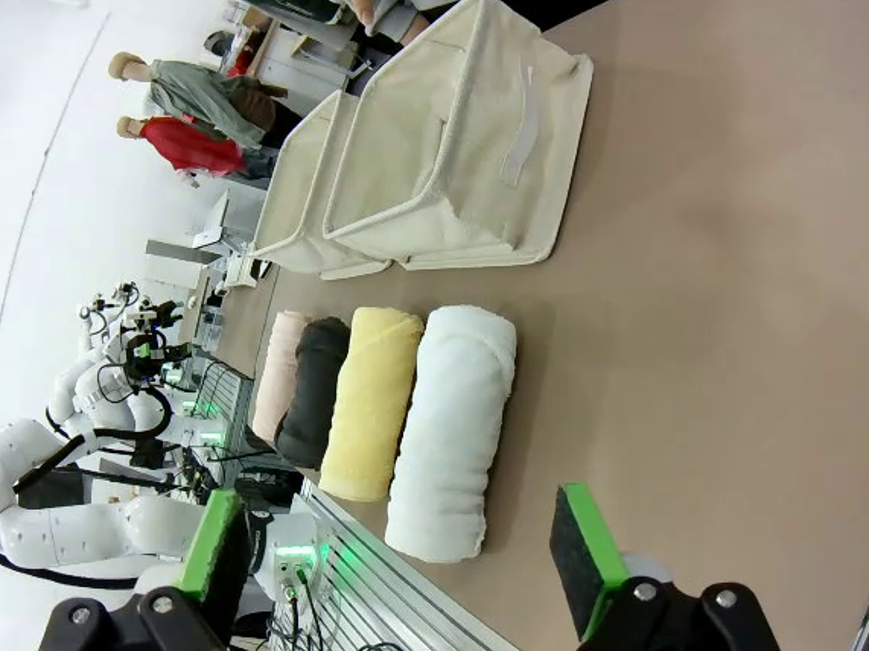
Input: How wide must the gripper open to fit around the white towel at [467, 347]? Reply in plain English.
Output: 0.075 m, roughly.
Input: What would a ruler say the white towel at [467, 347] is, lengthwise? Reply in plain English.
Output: Around 0.204 m, longest side.
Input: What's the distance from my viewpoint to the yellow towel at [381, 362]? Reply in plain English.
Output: Roughly 0.576 m.
